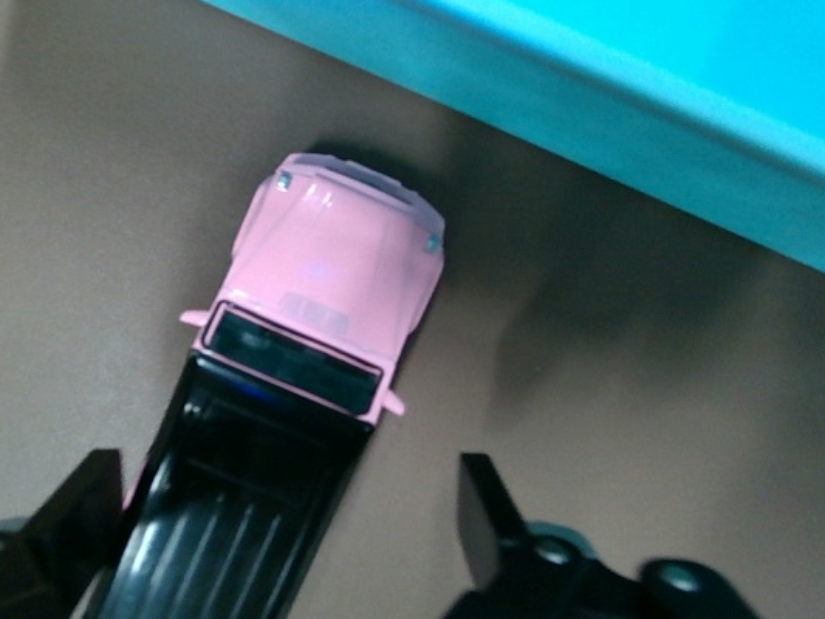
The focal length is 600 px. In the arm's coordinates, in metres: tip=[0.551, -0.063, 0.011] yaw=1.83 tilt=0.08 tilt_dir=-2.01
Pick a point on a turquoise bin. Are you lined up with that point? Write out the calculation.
Turquoise bin: at (633, 23)
Where the gripper would land: (297, 468)
Error right in the image ≈ 0.096 m
Error up in the image ≈ 0.121 m
Image right, in the arm's axes = (cos(yaw), sin(yaw)) = (cos(1.83), sin(1.83)) = (-0.256, 0.967)
Image up, in the arm's axes = (-sin(yaw), cos(yaw)) = (-0.967, -0.256)
Move = error right × image right + error up × image up = 0.096 × (-0.256, 0.967) + 0.121 × (-0.967, -0.256) = (-0.142, 0.062) m
New position = tip + move = (0.551, -0.063) + (-0.142, 0.062) = (0.409, -0.001) m
Distance to move = √((-0.142)² + 0.062²) = 0.155 m
Lined up (within 0.02 m)? 0.155 ≥ 0.02, so no
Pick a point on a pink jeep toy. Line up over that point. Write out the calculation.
Pink jeep toy: at (321, 302)
Where the gripper would land: (297, 468)
Error right in the image ≈ 0.010 m
Error up in the image ≈ 0.049 m
Image right, in the arm's axes = (cos(yaw), sin(yaw)) = (cos(1.83), sin(1.83)) = (-0.256, 0.967)
Image up, in the arm's axes = (-sin(yaw), cos(yaw)) = (-0.967, -0.256)
Move = error right × image right + error up × image up = 0.010 × (-0.256, 0.967) + 0.049 × (-0.967, -0.256) = (-0.050, -0.003) m
New position = tip + move = (0.551, -0.063) + (-0.050, -0.003) = (0.501, -0.066) m
Distance to move = √((-0.050)² + (-0.003)²) = 0.050 m
Lined up already (within 0.02 m)? 0.050 ≥ 0.02, so no
